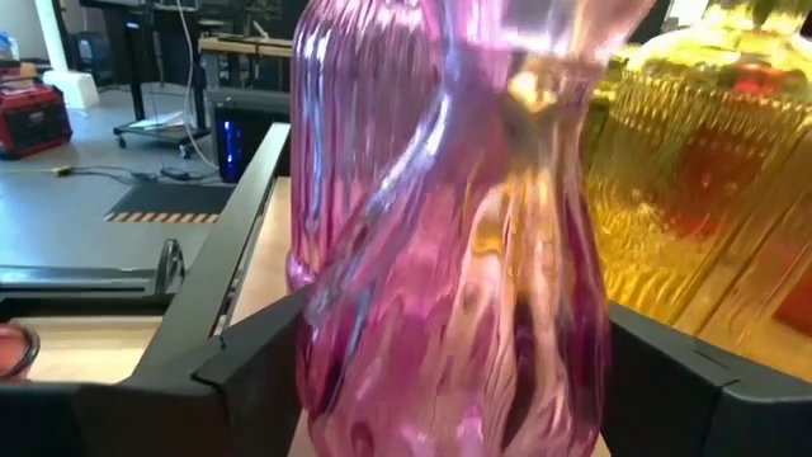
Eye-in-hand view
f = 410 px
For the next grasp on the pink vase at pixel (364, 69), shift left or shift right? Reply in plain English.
Pretty sure it's left.
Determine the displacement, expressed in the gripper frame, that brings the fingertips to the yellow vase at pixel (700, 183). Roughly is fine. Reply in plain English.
85 mm right, 25 mm up and 33 mm forward in the gripper frame.
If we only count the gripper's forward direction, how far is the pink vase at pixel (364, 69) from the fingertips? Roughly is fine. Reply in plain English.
I'd say 19 mm.
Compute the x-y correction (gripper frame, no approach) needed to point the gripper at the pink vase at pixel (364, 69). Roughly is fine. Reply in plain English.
The in-plane displacement from the gripper axis to the pink vase at pixel (364, 69) amounts to 22 mm left and 59 mm up.
